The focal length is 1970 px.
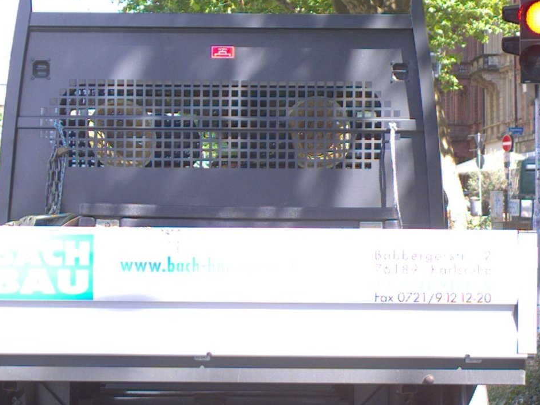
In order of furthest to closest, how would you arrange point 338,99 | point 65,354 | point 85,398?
point 338,99 > point 85,398 > point 65,354

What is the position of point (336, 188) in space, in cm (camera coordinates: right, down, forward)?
(29, -6, 862)

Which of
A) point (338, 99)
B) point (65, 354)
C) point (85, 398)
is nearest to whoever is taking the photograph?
point (65, 354)

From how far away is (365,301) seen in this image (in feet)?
20.4

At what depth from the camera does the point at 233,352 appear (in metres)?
6.21

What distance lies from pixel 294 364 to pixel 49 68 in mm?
2861

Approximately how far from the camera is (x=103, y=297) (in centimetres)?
624

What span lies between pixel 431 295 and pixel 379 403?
2.59 feet

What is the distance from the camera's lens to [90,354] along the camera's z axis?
20.5ft

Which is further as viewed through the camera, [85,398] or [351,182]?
[351,182]

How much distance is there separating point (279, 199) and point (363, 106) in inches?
21.7

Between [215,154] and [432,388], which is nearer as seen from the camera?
[432,388]

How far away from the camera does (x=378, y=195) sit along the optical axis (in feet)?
28.4

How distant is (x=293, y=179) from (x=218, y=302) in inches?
96.2

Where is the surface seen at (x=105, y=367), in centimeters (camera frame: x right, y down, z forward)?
(-52, 52, 624)

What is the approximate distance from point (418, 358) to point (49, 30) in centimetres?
307

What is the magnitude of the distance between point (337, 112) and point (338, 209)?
0.43 m

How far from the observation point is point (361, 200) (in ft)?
28.4

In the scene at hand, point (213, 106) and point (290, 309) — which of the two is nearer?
point (290, 309)

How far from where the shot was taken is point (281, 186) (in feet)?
28.4

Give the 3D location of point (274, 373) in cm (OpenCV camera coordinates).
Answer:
(2, 54, 627)

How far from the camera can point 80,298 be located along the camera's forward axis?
20.4 feet

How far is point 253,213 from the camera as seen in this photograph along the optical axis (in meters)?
8.62
